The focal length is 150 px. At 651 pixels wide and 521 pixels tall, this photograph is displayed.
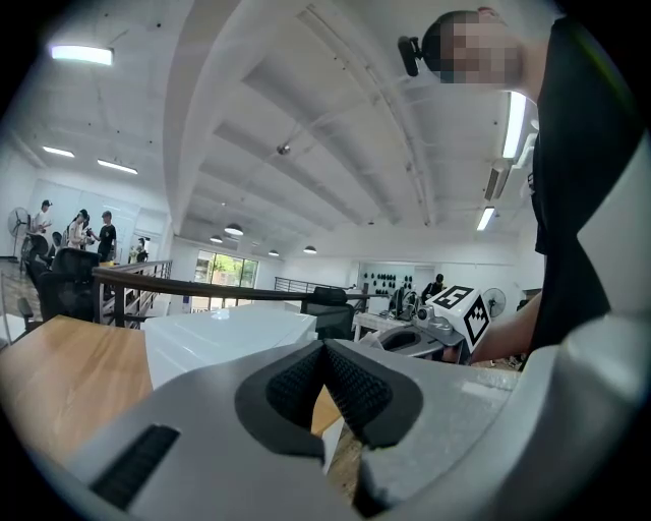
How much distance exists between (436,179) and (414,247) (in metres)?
2.712

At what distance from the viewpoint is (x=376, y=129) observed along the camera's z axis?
2070 millimetres

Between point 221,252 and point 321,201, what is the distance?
456.1cm

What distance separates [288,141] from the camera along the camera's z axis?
1885 millimetres

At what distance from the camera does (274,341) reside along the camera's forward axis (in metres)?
0.310

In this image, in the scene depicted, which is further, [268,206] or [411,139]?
[268,206]

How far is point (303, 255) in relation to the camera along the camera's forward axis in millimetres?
6513

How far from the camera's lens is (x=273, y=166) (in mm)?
3101

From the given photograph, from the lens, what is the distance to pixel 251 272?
6011 millimetres

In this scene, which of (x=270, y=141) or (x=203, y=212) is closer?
(x=270, y=141)

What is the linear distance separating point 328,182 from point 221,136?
2.735 metres

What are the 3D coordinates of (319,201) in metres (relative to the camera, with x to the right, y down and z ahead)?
(-0.183, -1.965, 4.778)

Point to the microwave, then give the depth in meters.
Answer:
[229, 339], 0.270 meters

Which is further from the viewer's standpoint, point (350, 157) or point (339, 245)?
point (339, 245)

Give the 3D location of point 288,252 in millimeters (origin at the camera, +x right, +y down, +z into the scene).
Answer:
(-1588, -411, 6445)

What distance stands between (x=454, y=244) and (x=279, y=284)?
6.782m

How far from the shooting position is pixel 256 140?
255.5 cm

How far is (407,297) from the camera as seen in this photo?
6.815 feet
